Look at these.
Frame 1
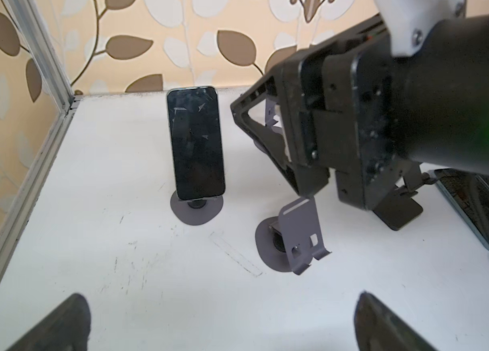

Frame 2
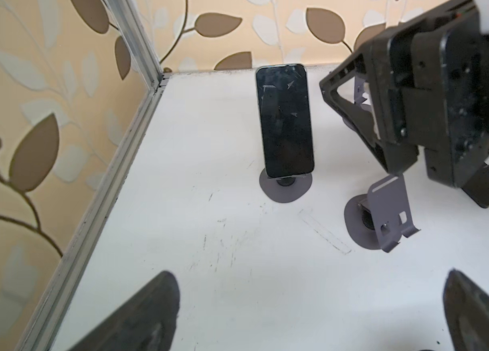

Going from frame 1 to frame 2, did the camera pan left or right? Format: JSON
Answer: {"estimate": "left"}
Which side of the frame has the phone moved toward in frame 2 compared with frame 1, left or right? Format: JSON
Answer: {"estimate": "right"}
